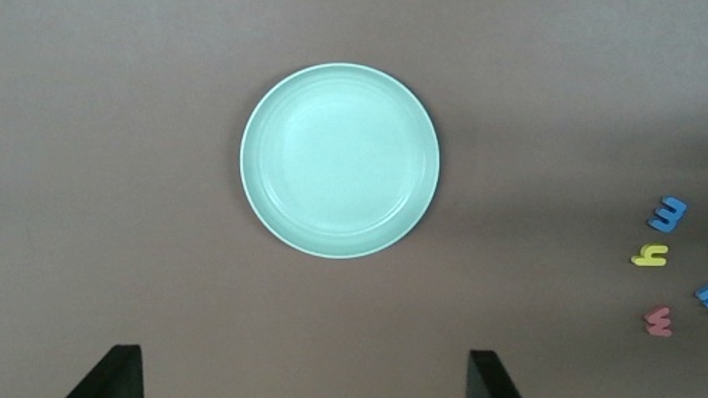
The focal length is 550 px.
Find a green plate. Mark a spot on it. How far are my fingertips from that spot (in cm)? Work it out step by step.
Where the fingertips would meet: at (306, 376), depth: about 16.4 cm
Green plate: at (339, 158), depth: about 57.2 cm
Forward = object depth - fingertip depth = 57.2 - 16.4 = 40.8 cm
Right of the fingertips: about 0.8 cm
Down from the fingertips: about -7.2 cm
Distance = sqrt(forward^2 + right^2 + down^2) = sqrt(40.8^2 + 0.8^2 + (-7.2)^2) = 41.4 cm
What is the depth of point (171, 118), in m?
0.57
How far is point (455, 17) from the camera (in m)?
0.55
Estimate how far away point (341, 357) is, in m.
0.62
